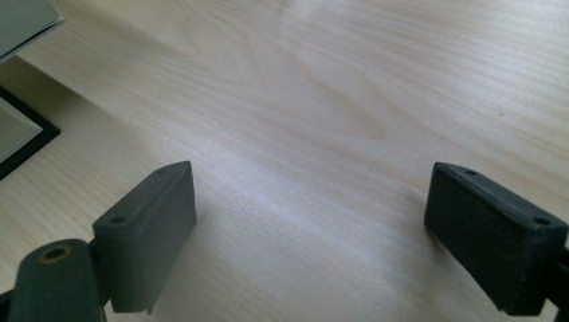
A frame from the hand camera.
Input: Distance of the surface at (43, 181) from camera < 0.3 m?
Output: Yes.
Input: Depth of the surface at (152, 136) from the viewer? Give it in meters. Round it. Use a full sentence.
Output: Measured from the camera, the surface at (152, 136) is 0.12 m away.
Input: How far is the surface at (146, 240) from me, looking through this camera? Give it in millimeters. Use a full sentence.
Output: From the lens, the surface at (146, 240) is about 62 mm away.
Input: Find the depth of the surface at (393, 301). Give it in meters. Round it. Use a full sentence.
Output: The z-distance from the camera to the surface at (393, 301) is 0.09 m.
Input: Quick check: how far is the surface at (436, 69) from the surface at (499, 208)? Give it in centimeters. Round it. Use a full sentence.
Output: distance from the surface at (436, 69) to the surface at (499, 208) is roughly 10 cm
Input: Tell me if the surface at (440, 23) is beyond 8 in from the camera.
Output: No.
